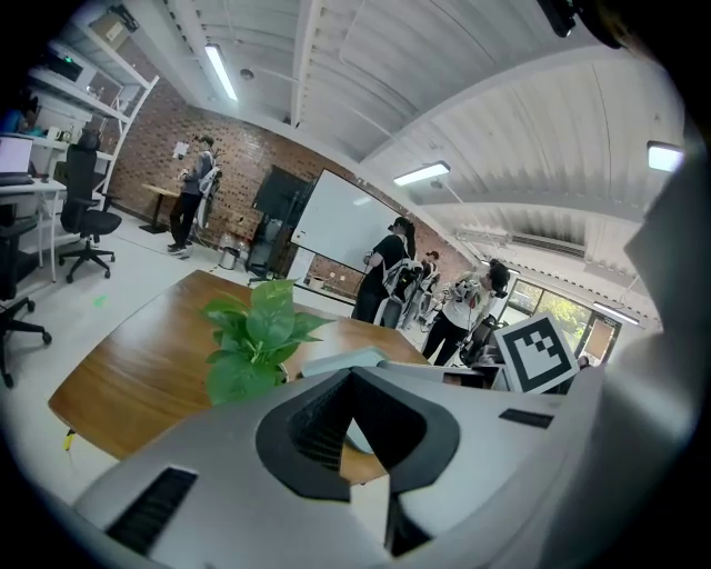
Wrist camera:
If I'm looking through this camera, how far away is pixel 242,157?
226.0cm
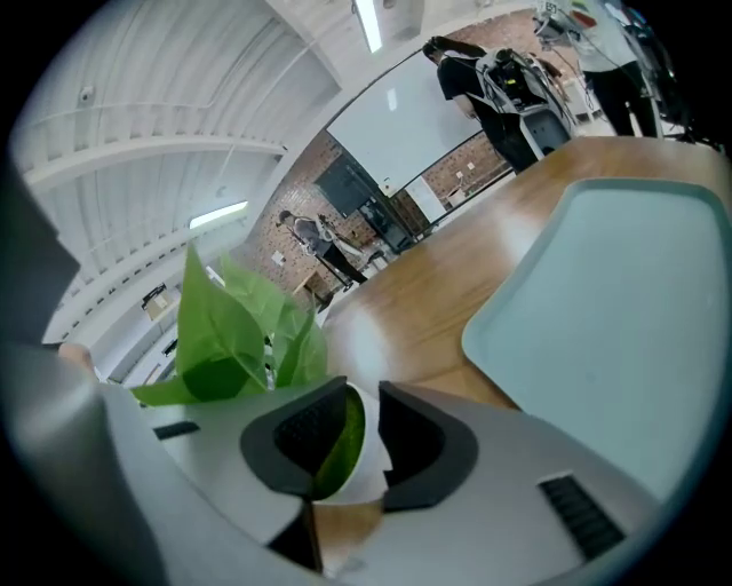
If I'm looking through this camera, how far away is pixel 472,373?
14.3cm
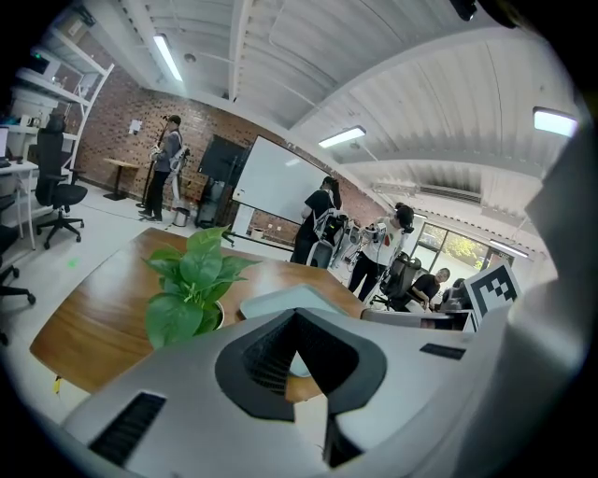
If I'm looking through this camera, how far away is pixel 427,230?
406.1cm
